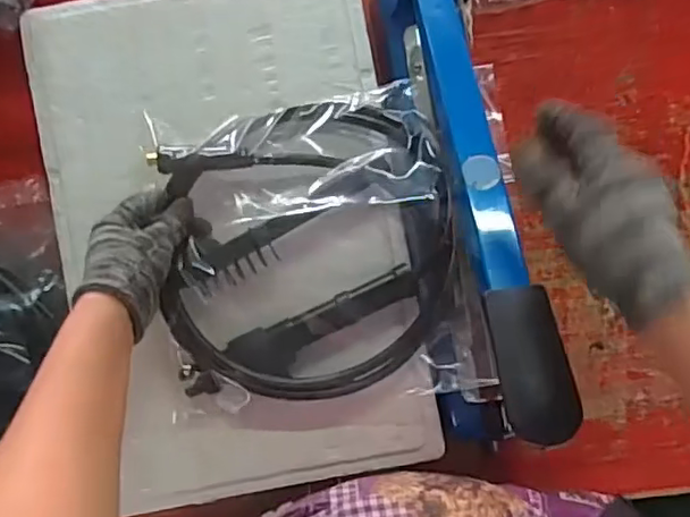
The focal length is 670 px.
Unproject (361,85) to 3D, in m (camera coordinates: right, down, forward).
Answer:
(0.014, -0.143, 0.553)

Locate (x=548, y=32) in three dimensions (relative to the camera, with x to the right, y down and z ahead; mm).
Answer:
(188, -209, 617)

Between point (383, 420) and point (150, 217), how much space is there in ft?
0.800

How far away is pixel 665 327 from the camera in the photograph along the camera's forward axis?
1.094 feet

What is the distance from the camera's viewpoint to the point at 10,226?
0.582 metres

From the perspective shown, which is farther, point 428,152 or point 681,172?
point 681,172

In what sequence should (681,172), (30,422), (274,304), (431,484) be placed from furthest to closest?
(681,172), (274,304), (431,484), (30,422)

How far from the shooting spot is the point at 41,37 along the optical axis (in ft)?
1.804

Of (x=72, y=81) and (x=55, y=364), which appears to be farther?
(x=72, y=81)

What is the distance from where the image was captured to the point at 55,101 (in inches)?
21.55

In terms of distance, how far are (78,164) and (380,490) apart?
0.351 m

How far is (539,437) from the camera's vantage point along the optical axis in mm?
369

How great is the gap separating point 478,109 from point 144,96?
27.1 centimetres

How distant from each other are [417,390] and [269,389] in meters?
0.119

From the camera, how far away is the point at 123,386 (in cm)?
41.6

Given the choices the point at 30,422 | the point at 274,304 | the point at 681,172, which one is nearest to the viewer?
the point at 30,422

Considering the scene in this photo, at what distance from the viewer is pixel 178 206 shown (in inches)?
20.26

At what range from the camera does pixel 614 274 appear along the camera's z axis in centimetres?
34.0

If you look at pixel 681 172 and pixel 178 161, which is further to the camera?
pixel 681 172

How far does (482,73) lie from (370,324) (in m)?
0.216

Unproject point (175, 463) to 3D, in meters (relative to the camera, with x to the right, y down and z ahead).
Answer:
(-0.138, 0.167, 0.543)

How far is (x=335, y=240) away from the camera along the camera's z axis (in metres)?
0.547

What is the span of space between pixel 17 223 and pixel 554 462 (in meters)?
0.529
